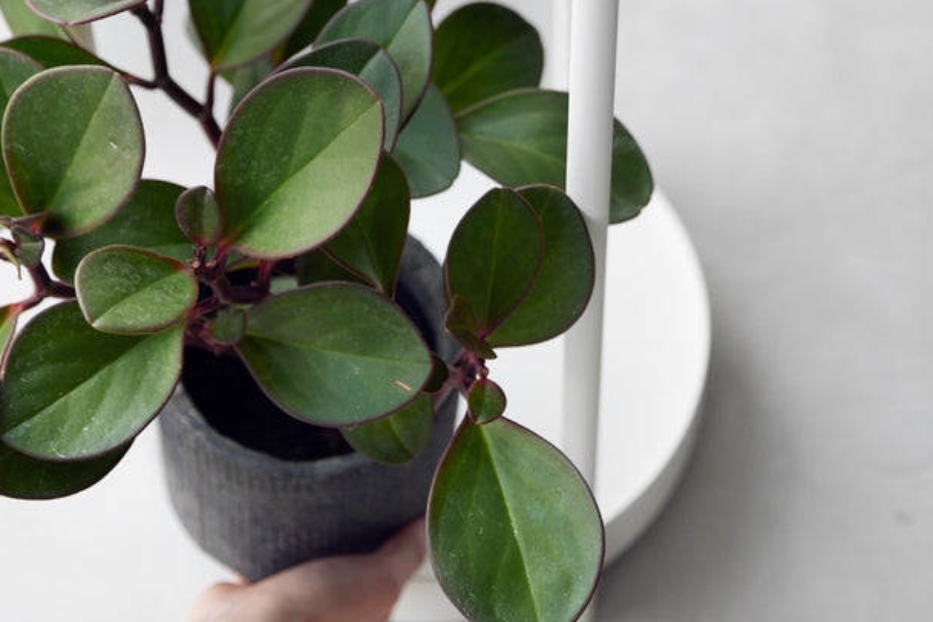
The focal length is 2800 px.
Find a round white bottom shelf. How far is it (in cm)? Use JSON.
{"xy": [628, 376], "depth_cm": 137.0}
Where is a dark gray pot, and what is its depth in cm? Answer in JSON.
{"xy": [296, 492], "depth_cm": 118.8}
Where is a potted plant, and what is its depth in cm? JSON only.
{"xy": [248, 219], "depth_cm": 102.5}
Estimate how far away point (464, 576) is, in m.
1.020
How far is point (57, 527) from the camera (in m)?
1.377
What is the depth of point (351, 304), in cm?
103.0
